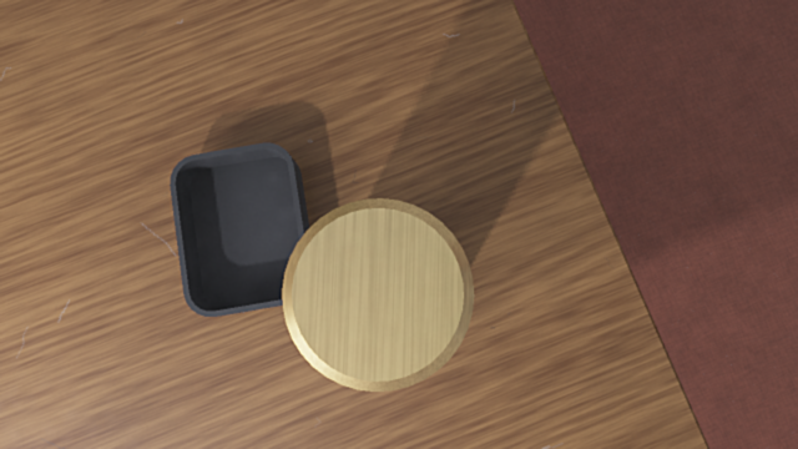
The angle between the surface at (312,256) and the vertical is 90°.
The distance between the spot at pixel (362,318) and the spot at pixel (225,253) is 15cm.
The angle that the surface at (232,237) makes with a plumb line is 90°.
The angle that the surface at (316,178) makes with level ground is 0°.
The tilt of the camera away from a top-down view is 7°.
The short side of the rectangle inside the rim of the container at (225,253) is 6cm.
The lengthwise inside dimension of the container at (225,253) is 8cm.
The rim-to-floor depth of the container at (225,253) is 2cm.
